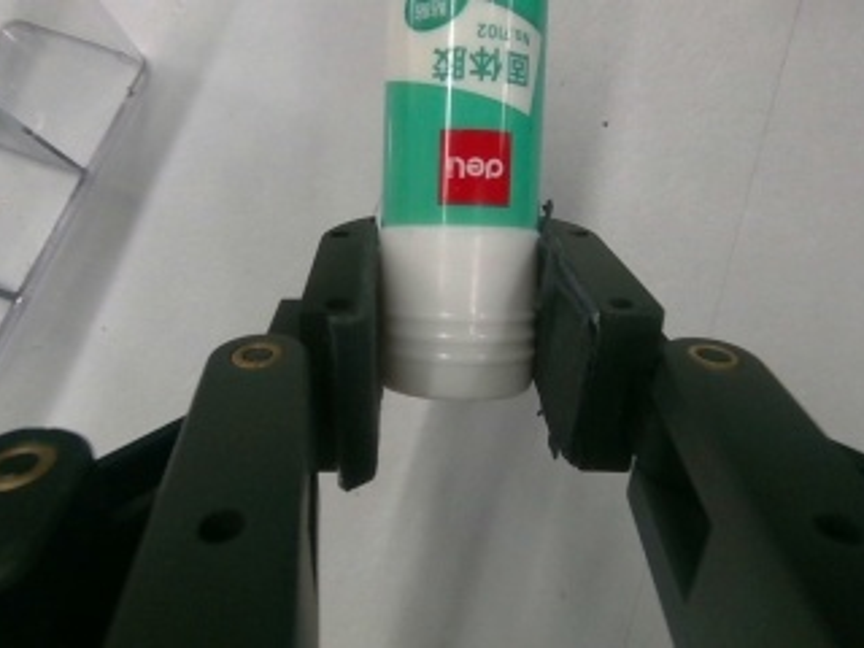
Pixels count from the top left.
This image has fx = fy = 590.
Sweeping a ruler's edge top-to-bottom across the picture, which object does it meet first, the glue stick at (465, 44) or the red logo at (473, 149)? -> the glue stick
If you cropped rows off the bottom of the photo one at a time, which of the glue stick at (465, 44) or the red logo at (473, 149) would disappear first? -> the red logo
